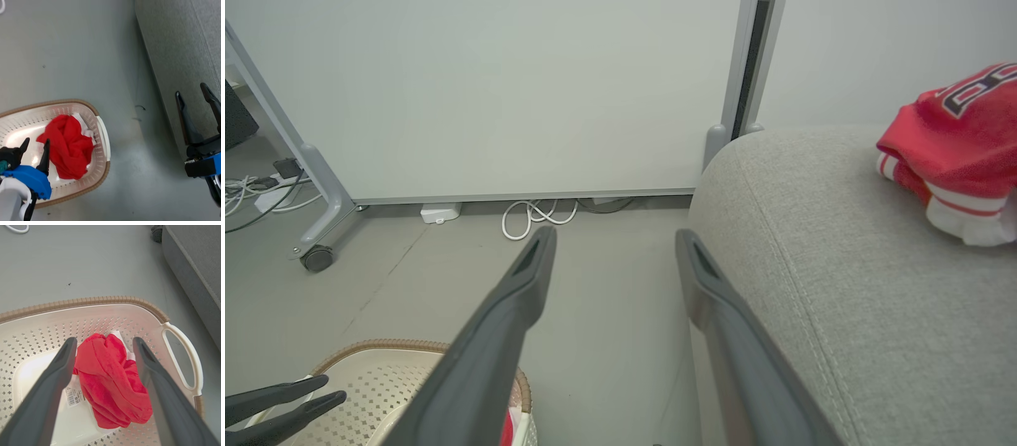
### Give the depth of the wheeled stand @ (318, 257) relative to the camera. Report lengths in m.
0.677 meters

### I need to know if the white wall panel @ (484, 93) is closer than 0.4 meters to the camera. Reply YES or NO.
NO

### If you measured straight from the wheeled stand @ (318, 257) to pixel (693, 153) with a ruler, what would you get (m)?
0.905 meters

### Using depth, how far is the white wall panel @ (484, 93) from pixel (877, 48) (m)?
0.754 meters

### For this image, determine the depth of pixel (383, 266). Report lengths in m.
0.697 meters

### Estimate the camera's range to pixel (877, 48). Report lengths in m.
0.529 meters

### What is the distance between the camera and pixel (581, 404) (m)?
0.456 meters

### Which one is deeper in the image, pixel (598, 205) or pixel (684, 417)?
Pixel (598, 205)

